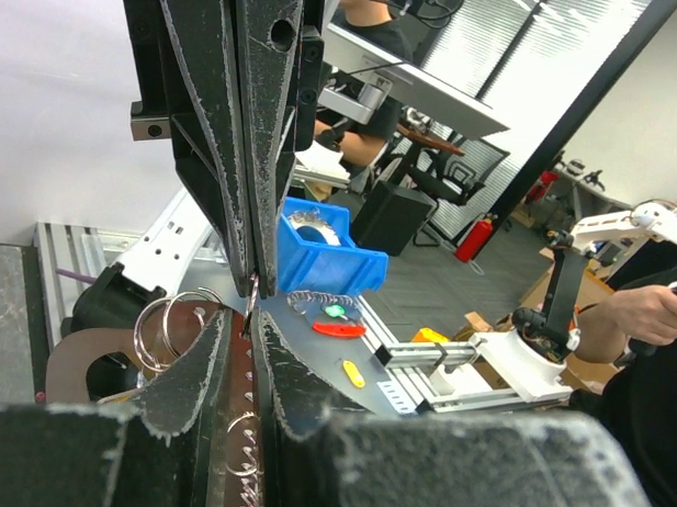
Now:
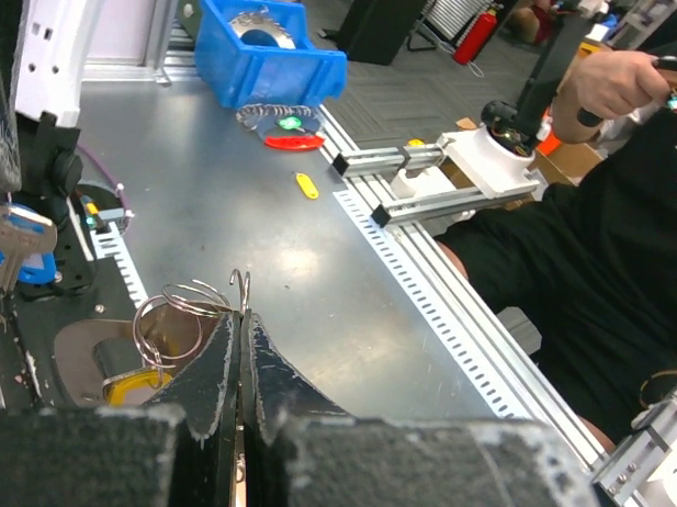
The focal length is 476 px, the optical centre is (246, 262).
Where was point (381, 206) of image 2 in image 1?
[426, 402]
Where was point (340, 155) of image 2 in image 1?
[383, 346]
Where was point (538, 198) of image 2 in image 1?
[565, 403]
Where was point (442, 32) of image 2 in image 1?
[443, 232]
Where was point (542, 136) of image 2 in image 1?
[572, 346]
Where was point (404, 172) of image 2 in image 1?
[443, 368]
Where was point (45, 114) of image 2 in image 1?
[158, 288]
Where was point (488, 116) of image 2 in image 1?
[519, 321]
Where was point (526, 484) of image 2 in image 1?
on the gripper
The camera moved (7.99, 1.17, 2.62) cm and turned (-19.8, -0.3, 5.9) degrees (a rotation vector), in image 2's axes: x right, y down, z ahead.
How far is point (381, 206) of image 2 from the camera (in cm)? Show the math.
Same point in image 1: (426, 402)
Lens distortion: small
Corrected for the turn = (426, 402) rotated by (19.8, 0.3, -5.9) degrees = (428, 215)
Parallax in x = 428 - 381 = 47 px
Pixels from centre = 428 - 246 = 182 px
Depth = (focal length * move right - pixels from centre * move ahead) / parallax = (476 * 7.99 - 182 * 2.62) / 47 = (3803.24 - 476.84) / 47 = 3326.4 / 47 = 70.8 cm
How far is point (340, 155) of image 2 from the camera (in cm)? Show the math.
Same point in image 1: (383, 346)
Lens distortion: small
Corrected for the turn = (383, 346) rotated by (19.8, 0.3, -5.9) degrees = (386, 165)
Parallax in x = 386 - 340 = 46 px
Pixels from centre = 386 - 246 = 140 px
Depth = (focal length * move right - pixels from centre * move ahead) / parallax = (476 * 7.99 - 140 * 2.62) / 46 = (3803.24 - 366.8) / 46 = 3436.44 / 46 = 74.7 cm
